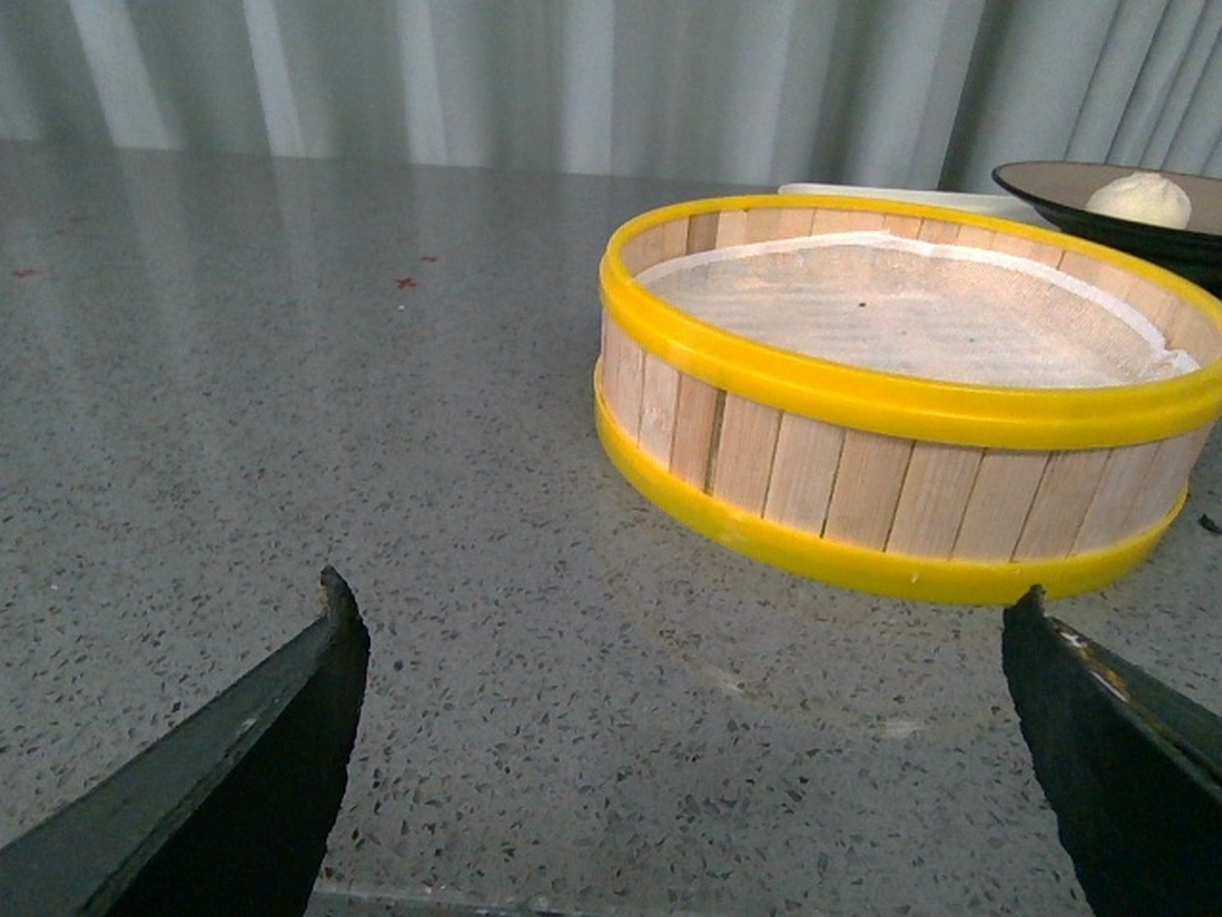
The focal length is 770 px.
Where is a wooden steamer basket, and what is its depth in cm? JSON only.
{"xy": [846, 476], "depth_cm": 20.8}
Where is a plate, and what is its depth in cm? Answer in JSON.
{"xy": [1169, 247], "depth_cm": 34.2}
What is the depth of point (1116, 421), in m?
0.194
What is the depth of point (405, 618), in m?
0.206
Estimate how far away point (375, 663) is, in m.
0.192
